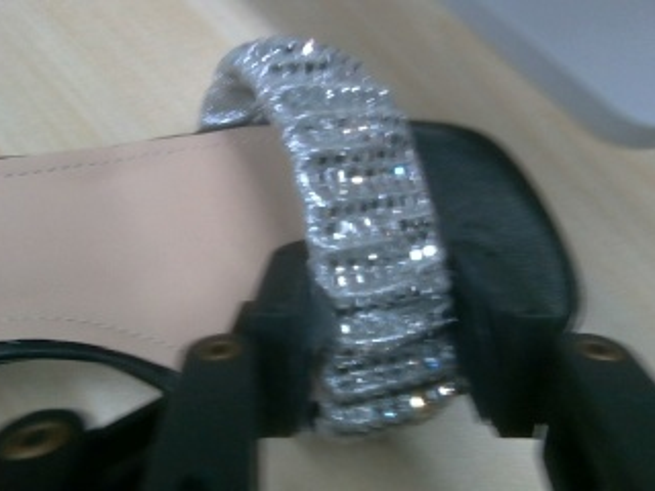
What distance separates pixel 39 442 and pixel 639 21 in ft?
0.72

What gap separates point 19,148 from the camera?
14.5 cm

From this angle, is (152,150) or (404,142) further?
(152,150)

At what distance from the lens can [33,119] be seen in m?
0.15

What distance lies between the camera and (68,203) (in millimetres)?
126

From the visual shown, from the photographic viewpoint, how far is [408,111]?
15.5 cm

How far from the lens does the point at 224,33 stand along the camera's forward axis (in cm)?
16.3

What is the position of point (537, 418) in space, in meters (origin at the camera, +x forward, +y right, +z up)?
(0.076, 0.036, -0.030)

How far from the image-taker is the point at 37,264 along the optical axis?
0.12 meters

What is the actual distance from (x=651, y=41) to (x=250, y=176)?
0.519 feet

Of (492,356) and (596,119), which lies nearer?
(492,356)

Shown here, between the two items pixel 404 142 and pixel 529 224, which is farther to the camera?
pixel 529 224

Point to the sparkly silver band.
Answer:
(367,236)

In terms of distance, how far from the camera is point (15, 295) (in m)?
0.11

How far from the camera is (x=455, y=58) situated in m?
0.16

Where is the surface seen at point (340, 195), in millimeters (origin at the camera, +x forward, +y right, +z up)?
(87, 3, 10)
